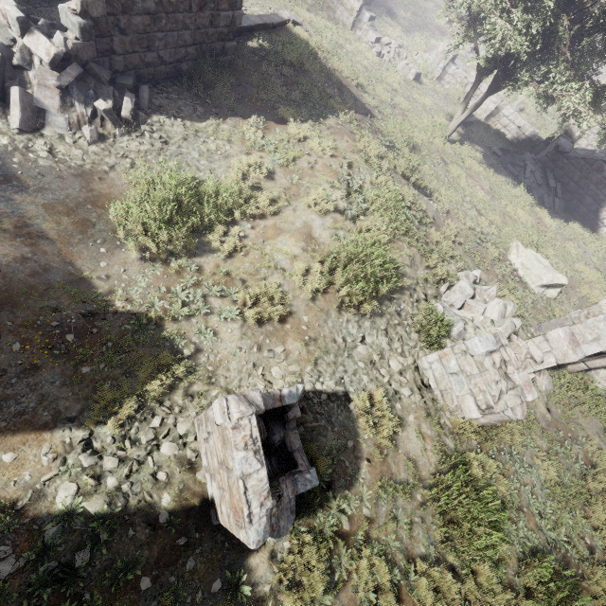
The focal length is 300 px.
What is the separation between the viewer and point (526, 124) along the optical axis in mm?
21141

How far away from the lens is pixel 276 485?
355cm

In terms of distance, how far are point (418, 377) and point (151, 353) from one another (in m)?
5.16

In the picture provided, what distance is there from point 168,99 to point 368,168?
240 inches

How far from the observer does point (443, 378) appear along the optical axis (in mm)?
6098

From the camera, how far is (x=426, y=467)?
17.5 feet

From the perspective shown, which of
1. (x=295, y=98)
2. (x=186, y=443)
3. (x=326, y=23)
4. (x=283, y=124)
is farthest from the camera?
(x=326, y=23)

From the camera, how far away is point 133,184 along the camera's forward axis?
6.14 m

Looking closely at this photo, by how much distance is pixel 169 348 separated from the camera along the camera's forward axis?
4.98m

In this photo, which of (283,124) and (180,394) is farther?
(283,124)

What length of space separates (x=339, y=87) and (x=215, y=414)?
13.9 m

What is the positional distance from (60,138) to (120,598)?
317 inches

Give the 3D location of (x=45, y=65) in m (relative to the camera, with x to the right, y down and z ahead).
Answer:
(-5.51, -5.08, 6.49)

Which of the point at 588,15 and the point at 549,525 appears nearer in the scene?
the point at 549,525

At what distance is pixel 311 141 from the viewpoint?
28.5 ft

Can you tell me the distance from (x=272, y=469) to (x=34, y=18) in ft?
37.1

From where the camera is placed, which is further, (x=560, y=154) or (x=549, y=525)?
(x=560, y=154)

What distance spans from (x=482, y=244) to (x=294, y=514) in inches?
456

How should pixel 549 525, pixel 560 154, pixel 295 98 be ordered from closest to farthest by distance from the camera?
pixel 549 525
pixel 295 98
pixel 560 154

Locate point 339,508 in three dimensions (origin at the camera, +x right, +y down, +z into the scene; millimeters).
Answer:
(534, 3019, 4441)

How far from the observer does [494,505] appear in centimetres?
525

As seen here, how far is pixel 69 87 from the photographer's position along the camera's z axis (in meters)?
6.70

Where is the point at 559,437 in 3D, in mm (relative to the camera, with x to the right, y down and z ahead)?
(5911, 3114, 6992)
